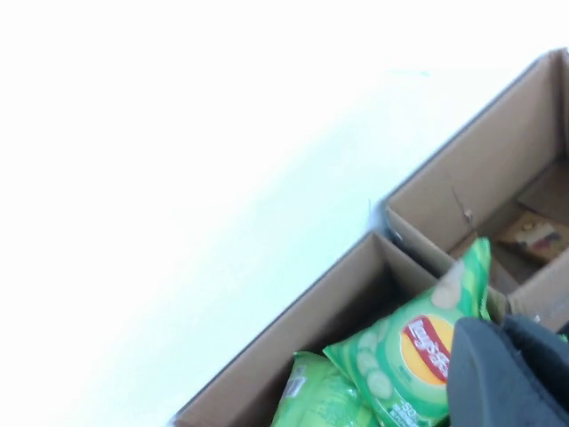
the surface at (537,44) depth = 61.7 cm.
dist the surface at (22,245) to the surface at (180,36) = 20.0 cm.
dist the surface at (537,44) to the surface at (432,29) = 17.7 cm.
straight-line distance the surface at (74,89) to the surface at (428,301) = 34.4 cm.
